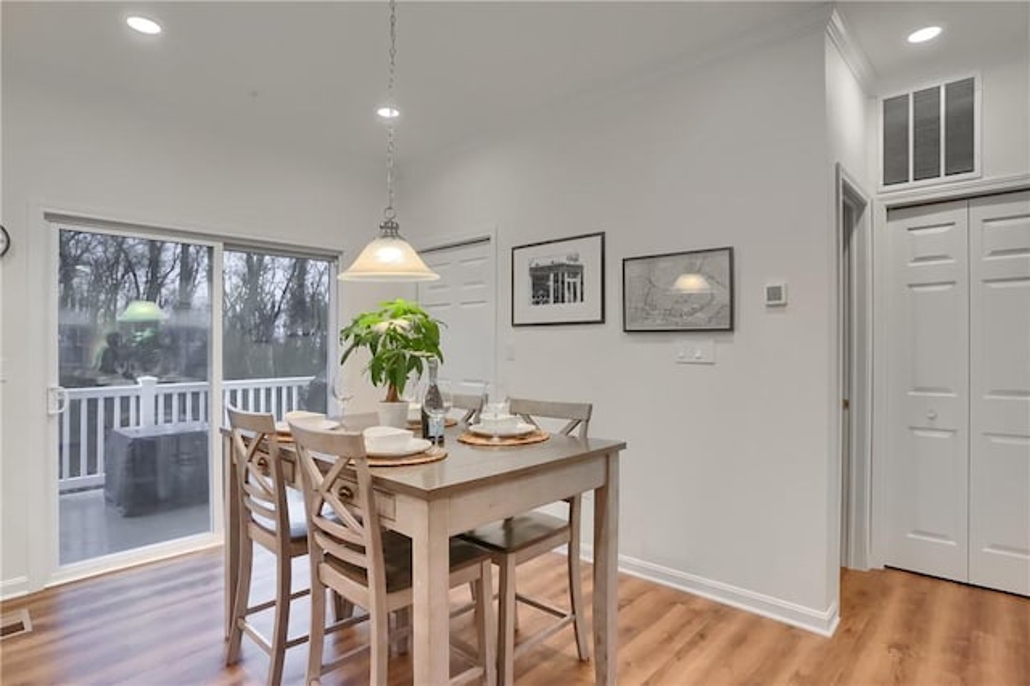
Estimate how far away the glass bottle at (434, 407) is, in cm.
214.8
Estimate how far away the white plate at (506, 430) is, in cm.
223.9
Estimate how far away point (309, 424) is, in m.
2.244
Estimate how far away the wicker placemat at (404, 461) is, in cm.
179.5
